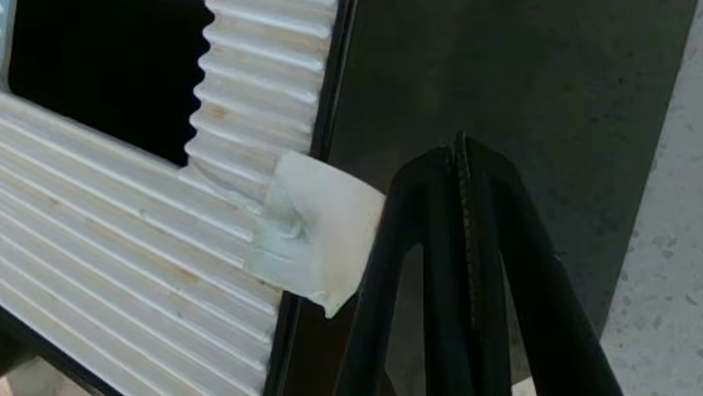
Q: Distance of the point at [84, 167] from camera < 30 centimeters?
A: Yes
